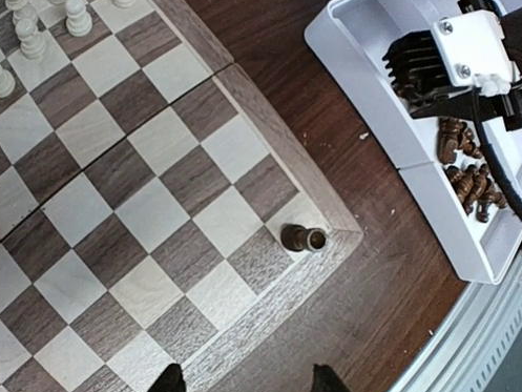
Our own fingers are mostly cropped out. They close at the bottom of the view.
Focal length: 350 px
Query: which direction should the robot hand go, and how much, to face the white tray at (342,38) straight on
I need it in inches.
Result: Right by 2.5 inches / up by 3.8 inches
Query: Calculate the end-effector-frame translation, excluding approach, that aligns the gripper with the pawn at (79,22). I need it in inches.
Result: Left by 3.9 inches / up by 4.3 inches
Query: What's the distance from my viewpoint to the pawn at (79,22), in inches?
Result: Approx. 6.8 inches
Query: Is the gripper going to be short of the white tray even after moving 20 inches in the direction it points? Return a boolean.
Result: False
